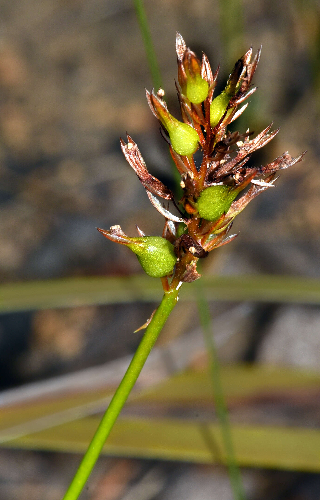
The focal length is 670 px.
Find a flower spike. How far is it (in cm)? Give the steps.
Location: (205, 179)
Edges: (145, 325), (251, 47)
Size in the image = √((251 - 145)² + (325 - 47)²) = 298 px
Physical size ≈ 2.8 cm
Distance = focal length · physical size / size in the image = 670 · 2.8 / 298 = 6.3 cm
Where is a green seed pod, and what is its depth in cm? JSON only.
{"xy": [174, 127], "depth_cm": 6.0}
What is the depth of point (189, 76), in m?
0.058
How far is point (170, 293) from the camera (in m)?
0.062
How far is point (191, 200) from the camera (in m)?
0.061
